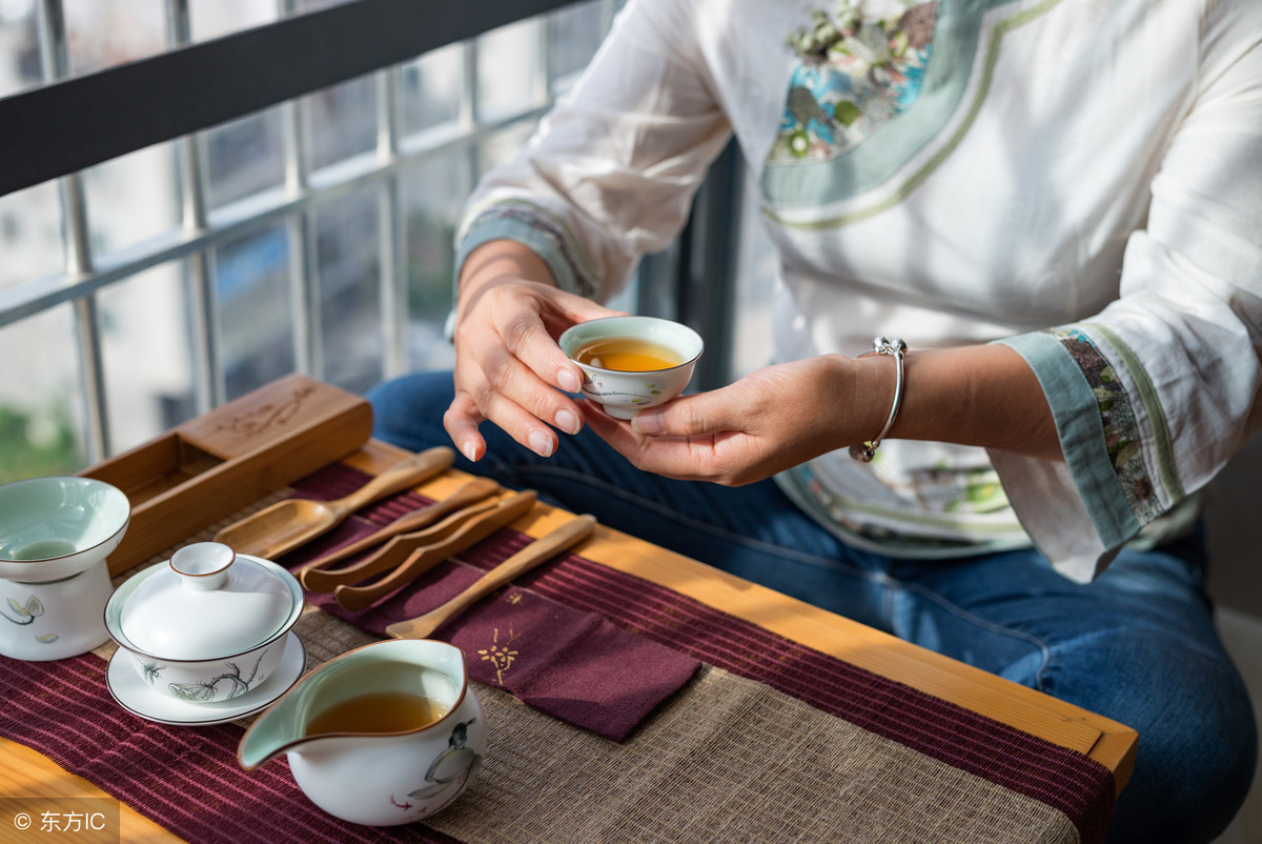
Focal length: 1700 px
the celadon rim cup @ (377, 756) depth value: 727 millimeters
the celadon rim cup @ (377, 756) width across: 108 millimeters
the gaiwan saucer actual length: 87 millimeters
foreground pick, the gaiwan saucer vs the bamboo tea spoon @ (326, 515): the gaiwan saucer
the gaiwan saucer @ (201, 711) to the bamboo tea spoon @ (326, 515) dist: 177 millimeters
